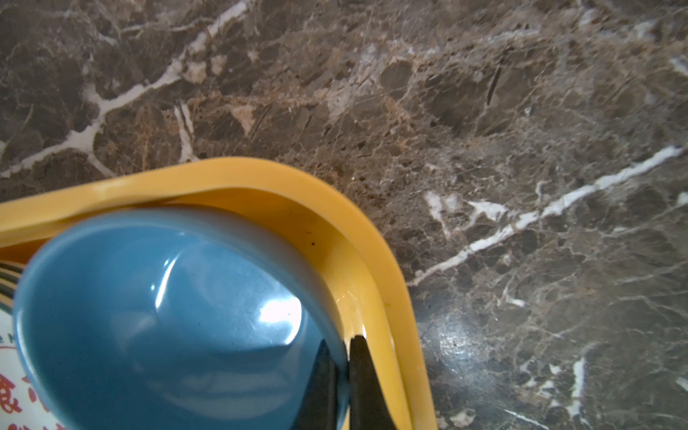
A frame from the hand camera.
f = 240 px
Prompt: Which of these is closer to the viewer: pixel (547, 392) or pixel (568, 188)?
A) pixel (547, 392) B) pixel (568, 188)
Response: B) pixel (568, 188)

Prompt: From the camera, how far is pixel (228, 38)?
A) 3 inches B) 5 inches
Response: B) 5 inches

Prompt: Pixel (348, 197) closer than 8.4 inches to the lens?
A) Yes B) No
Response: A) Yes

